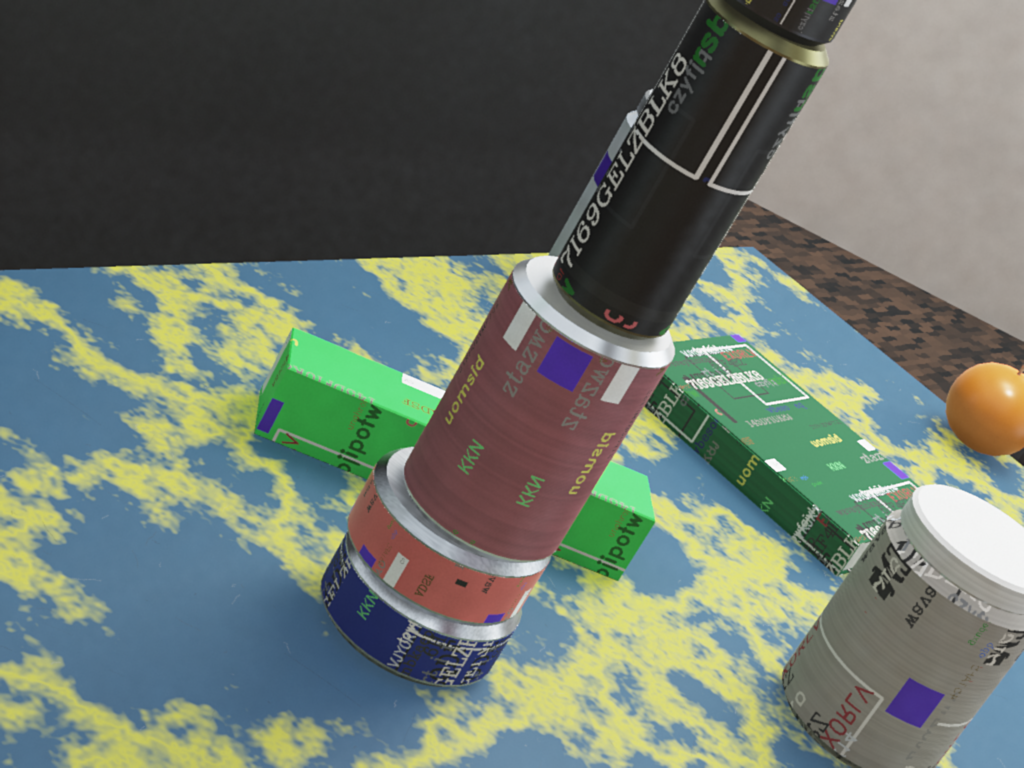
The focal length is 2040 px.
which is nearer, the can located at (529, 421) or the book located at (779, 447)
can
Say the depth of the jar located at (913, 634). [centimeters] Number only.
94.7
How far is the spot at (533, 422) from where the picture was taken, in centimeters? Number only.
80.6
